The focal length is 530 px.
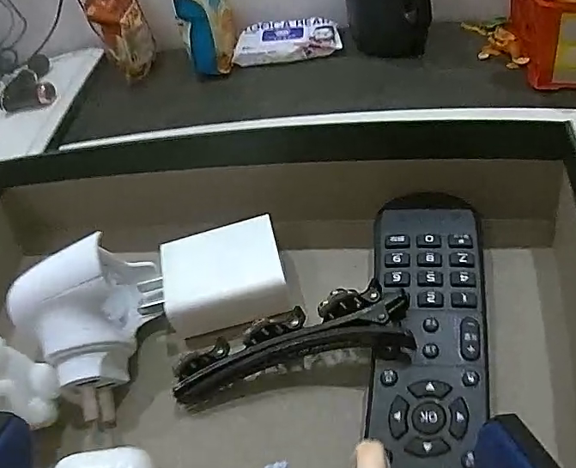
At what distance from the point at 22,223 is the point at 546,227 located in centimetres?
26.6

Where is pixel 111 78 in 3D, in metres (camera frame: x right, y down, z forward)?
(-0.359, -0.325, 1.018)

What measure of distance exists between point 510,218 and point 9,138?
3.106ft

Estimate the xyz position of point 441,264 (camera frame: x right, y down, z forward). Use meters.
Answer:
(0.060, 0.011, 0.200)

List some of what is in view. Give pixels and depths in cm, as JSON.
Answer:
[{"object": "hair clip", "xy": [288, 355], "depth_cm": 19.0}, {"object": "remote", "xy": [429, 334], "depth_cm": 18.4}]

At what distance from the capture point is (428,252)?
203 mm

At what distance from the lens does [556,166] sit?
19.8cm

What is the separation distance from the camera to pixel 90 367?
18.7 cm

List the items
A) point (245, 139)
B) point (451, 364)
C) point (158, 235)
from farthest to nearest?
point (158, 235)
point (245, 139)
point (451, 364)

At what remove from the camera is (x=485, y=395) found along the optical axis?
6.58 inches

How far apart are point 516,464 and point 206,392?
0.132 meters

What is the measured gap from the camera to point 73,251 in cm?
19.0

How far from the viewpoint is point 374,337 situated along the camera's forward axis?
0.184 meters

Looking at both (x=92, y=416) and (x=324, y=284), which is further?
(x=324, y=284)

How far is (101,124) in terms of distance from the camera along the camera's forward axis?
0.923 metres

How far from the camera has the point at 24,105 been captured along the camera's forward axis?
0.945 m

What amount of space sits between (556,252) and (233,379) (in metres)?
0.145
